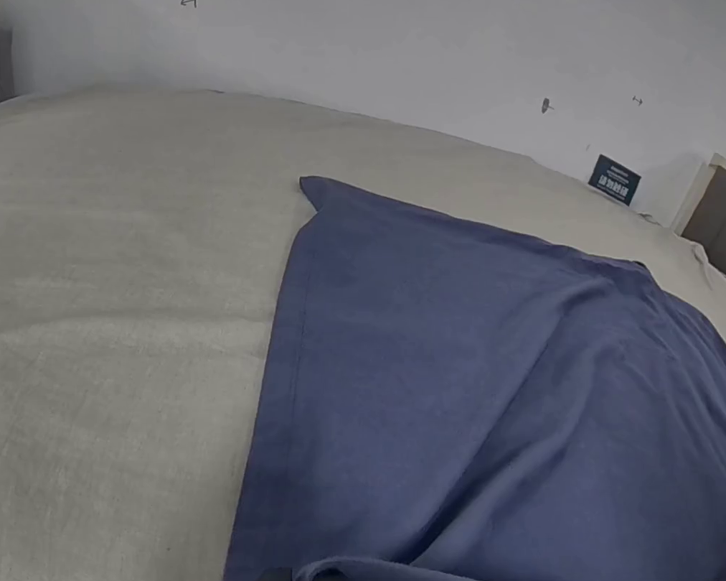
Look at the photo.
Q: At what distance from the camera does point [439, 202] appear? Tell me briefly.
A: Depth: 521 millimetres.
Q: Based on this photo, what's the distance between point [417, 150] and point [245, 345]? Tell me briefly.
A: 620 millimetres or so.
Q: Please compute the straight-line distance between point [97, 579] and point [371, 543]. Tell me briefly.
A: Roughly 127 millimetres.
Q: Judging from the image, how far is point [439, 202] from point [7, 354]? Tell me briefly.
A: I'd say 484 millimetres.
